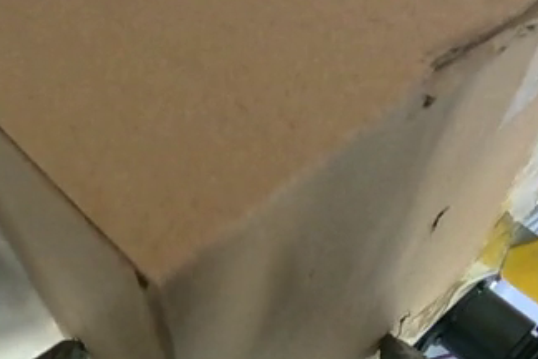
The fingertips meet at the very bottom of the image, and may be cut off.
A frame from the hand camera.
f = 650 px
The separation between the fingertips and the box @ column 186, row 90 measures 9.3 centimeters.
